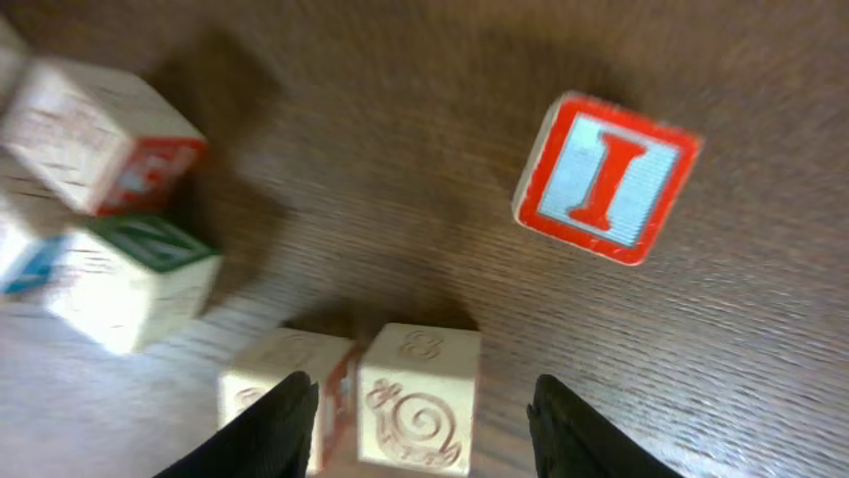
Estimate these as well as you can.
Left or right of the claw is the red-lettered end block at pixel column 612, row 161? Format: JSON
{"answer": "right"}
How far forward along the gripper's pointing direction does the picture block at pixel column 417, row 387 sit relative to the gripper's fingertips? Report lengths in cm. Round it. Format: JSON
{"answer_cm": 1}
